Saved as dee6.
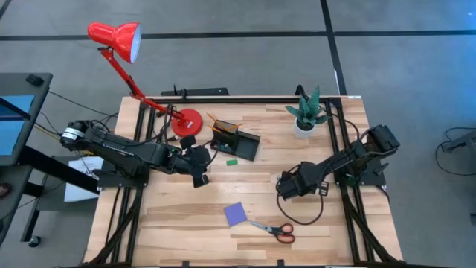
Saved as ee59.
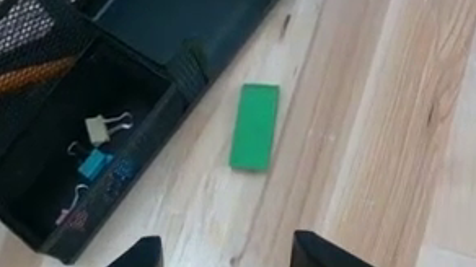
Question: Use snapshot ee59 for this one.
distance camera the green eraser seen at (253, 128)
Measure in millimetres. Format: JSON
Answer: {"result_mm": 270}

